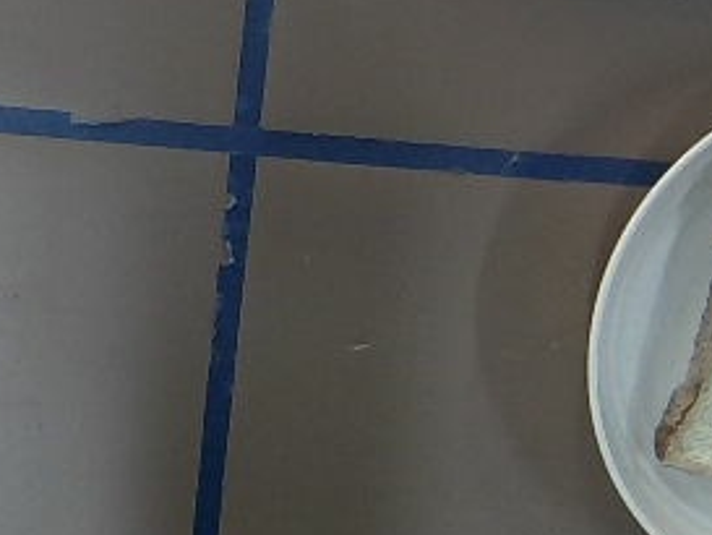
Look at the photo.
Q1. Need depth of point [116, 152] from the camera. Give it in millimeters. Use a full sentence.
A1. The z-distance from the camera to point [116, 152] is 434 mm.

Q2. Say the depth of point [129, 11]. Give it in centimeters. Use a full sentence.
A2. The camera sees point [129, 11] at a depth of 42.8 cm.

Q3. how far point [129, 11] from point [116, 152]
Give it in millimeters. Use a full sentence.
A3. Point [129, 11] and point [116, 152] sit about 51 mm from each other.

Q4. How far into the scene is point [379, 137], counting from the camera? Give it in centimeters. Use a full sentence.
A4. In this image, the depth of point [379, 137] is roughly 45.4 cm.

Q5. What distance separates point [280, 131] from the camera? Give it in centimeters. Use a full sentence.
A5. Relative to the camera, point [280, 131] sits at a depth of 44.6 cm.

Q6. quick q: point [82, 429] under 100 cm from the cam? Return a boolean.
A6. true

